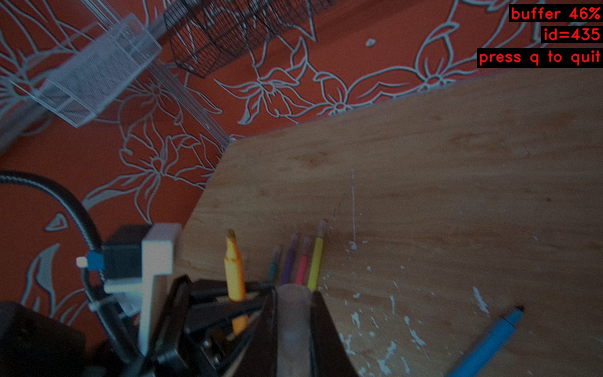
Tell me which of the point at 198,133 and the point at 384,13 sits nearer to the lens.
point at 384,13
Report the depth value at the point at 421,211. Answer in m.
0.356
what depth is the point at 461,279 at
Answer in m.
0.284
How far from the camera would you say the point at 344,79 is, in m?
0.564
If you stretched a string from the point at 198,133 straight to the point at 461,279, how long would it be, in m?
0.844
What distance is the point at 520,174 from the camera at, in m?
0.315
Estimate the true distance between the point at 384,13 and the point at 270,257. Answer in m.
0.535
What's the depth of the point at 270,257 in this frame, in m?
0.459
